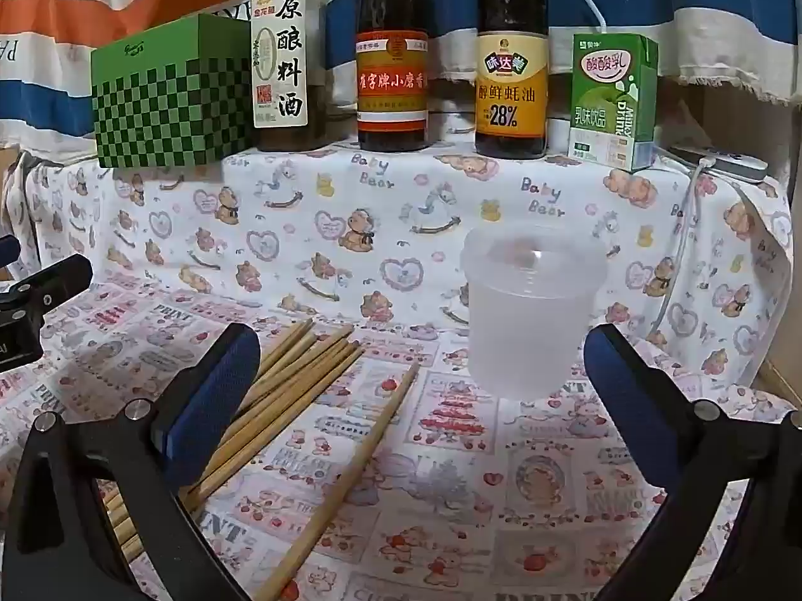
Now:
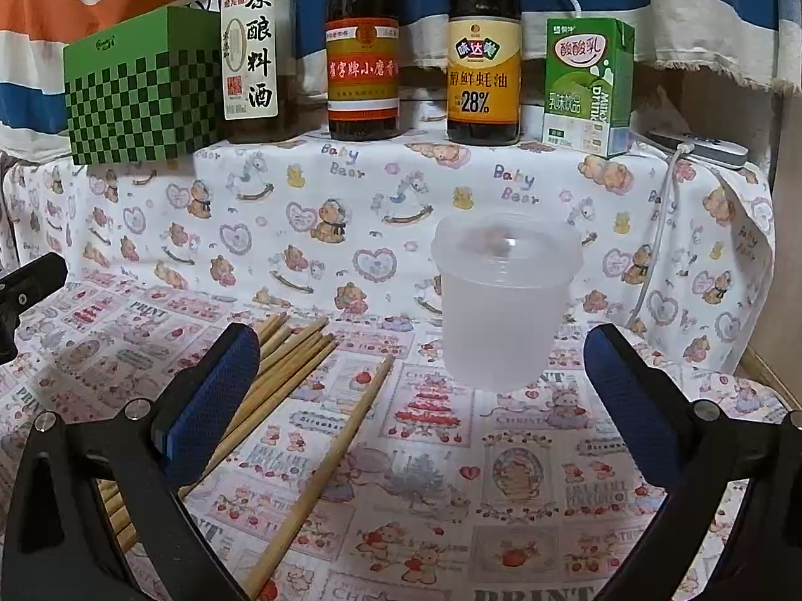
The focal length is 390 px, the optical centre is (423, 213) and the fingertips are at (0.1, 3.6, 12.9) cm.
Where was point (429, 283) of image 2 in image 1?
[455, 293]
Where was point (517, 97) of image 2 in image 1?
[544, 111]
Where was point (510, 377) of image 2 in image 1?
[532, 386]
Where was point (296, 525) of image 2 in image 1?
[320, 528]
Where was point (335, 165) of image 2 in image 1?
[365, 174]
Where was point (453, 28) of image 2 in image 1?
[482, 42]
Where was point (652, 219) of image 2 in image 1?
[674, 232]
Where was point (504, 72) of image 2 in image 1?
[531, 86]
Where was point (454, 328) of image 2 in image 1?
[479, 338]
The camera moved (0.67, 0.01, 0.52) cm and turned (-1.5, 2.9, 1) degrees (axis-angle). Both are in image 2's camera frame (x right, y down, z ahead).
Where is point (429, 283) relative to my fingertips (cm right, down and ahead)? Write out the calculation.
Match in image 1: (455, 293)
Lens distortion: small
With the camera's turn undone = (455, 293) rotated by (1.5, -2.9, -1) degrees = (436, 282)
Disparity in x = 436 - 429 = 7 px, too small to triangulate
Estimated depth ≈ 32.2 cm
Right of the camera = (x - centre x) · depth / focal length = (429 - 423) · 32.2 / 390 = 0.5 cm
Down from the camera = (y - centre y) · depth / focal length = (283 - 213) · 32.2 / 390 = 5.8 cm
Offset = (right, down, depth) - fingertips = (0.5, 5.8, 32.2) - (0.1, 3.6, 12.9) = (0.4, 2.2, 19.3) cm
Between the fingers? no
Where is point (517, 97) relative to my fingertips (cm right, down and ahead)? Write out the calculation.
Match in image 1: (544, 111)
Lens distortion: small
With the camera's turn undone = (544, 111) rotated by (1.5, -2.9, -1) degrees = (522, 100)
Disparity in x = 522 - 517 = 5 px, too small to triangulate
Estimated depth ≈ 29.2 cm
Right of the camera ≈ 7.5 cm
Down from the camera ≈ -9.1 cm
Offset = (right, down, depth) - fingertips = (7.5, -9.1, 29.2) - (0.1, 3.6, 12.9) = (7.4, -12.7, 16.3) cm
Between the fingers? no
